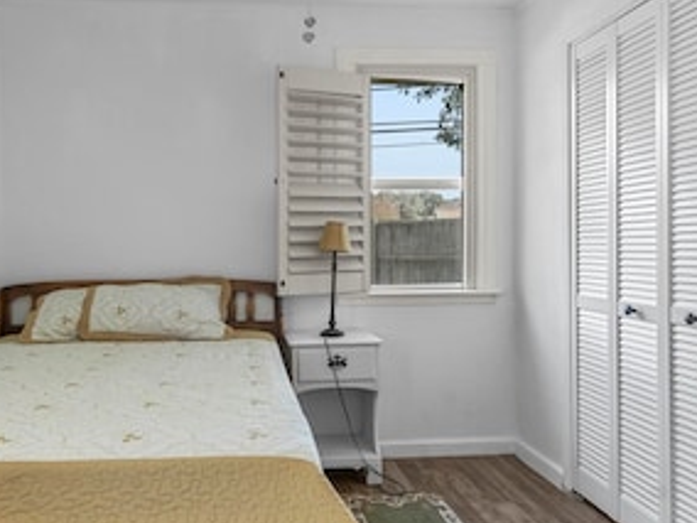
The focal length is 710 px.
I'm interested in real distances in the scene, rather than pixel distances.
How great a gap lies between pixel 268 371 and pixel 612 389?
149 centimetres

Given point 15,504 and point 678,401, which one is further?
point 678,401

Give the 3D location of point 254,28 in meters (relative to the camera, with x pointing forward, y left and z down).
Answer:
(3.79, 0.53, -1.27)

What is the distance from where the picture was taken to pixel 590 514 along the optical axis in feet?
10.5

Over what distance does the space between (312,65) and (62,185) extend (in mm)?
1502

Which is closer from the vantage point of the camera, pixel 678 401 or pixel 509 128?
pixel 678 401

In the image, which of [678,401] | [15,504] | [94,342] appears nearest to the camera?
[15,504]

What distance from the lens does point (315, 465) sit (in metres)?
1.64

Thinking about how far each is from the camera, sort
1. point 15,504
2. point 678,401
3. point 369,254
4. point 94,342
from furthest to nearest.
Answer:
point 369,254
point 94,342
point 678,401
point 15,504

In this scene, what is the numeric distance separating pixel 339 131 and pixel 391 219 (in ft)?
1.99

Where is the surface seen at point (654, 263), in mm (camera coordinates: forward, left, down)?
(2810, -1137, 4)

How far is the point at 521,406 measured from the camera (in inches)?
157

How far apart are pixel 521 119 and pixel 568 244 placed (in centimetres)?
86

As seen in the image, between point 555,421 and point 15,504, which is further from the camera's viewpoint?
point 555,421

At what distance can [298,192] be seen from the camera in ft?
12.2

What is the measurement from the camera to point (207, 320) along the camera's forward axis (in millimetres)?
3359

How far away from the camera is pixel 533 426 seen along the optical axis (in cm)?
384

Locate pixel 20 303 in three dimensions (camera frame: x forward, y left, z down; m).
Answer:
(3.57, 1.72, 0.22)

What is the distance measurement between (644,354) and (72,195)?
2809 millimetres

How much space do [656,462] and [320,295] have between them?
69.3 inches

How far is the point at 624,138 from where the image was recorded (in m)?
3.02

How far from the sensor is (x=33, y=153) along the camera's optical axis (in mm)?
3605

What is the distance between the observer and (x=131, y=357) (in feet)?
9.27
